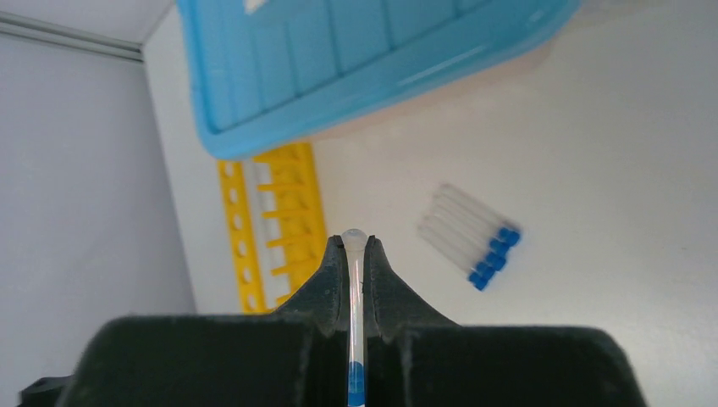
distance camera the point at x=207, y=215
25.3 in
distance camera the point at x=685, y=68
9.5 in
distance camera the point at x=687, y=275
9.8 in
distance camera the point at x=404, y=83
8.0 in
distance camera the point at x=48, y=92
25.9 in
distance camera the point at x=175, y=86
26.7 in
